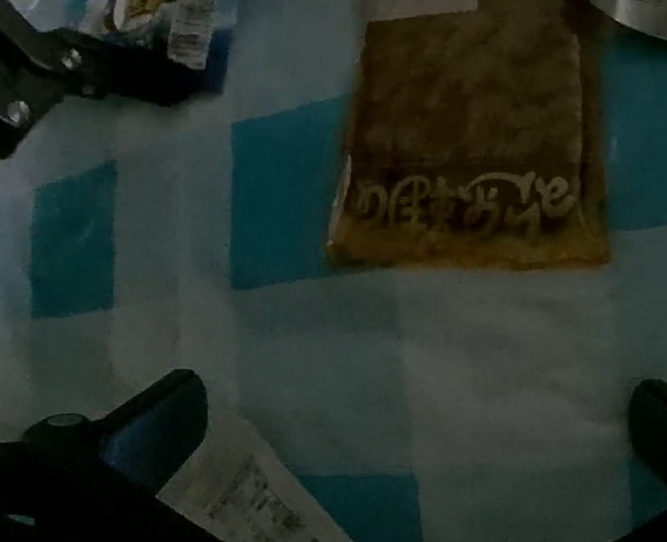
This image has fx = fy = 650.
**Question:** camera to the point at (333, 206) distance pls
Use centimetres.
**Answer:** Depth: 18.3 cm.

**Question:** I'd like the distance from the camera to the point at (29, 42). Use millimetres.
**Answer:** 162 mm from the camera.

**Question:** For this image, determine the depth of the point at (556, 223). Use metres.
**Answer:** 0.151 m or so.

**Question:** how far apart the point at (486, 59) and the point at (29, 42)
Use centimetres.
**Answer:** Approximately 12.9 cm.

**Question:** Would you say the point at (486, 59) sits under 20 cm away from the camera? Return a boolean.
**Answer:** True

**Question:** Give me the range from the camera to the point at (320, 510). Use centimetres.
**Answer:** I'd say 16.9 cm.

